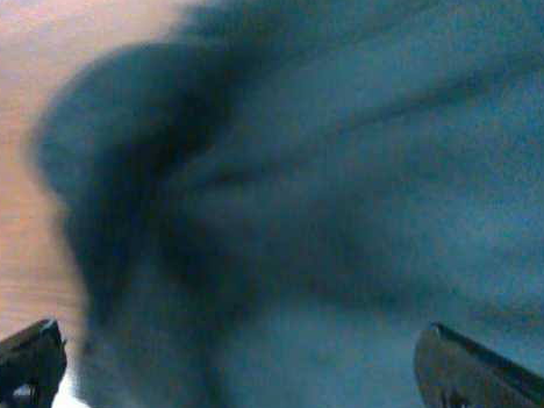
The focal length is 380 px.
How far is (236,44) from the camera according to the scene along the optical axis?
248 mm

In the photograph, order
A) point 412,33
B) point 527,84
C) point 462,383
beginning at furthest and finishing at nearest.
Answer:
point 412,33 → point 527,84 → point 462,383

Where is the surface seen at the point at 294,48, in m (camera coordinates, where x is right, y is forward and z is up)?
(0.013, 0.230, 0.094)

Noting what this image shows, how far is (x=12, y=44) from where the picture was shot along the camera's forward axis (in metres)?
0.37

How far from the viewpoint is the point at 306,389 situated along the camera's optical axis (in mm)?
179

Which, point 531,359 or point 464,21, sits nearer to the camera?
point 531,359

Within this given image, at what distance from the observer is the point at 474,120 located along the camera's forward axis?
181 millimetres

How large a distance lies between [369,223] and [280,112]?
0.08m

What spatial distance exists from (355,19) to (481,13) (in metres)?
0.06

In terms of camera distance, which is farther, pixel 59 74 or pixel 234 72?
pixel 59 74

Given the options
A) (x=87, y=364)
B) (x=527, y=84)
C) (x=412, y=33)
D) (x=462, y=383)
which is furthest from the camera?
(x=87, y=364)

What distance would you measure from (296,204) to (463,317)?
0.299 ft

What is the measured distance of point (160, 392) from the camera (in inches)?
8.16

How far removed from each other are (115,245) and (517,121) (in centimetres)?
23.4

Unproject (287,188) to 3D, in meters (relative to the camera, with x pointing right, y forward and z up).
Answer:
(0.008, 0.209, 0.008)

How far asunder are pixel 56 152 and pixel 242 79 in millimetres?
172

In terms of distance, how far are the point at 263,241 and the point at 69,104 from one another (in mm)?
219

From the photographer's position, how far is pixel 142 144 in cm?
25.6

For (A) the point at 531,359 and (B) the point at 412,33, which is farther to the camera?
(B) the point at 412,33

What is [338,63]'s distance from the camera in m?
0.22

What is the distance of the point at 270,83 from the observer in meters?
0.23

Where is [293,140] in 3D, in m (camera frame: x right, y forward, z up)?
(0.012, 0.215, 0.036)

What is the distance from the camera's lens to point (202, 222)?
0.22 meters
